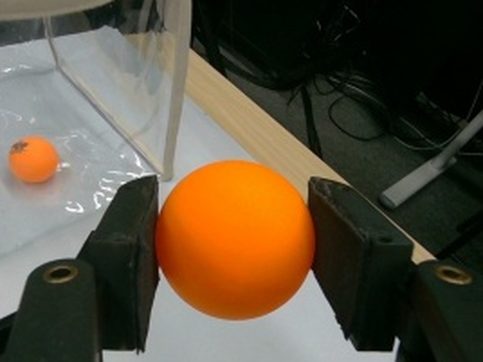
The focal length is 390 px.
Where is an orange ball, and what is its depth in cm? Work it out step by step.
Location: (33, 155)
Endpoints: (34, 135), (34, 182)
Size in pixels = 182 − 135 = 47 px
Actual size ≈ 4.0 cm
Distance = focal length × actual size ÷ size in pixels = 390 × 4.0 ÷ 47 = 33.2 cm
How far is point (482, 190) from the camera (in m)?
1.547
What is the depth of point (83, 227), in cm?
32.9
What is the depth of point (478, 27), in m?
1.267
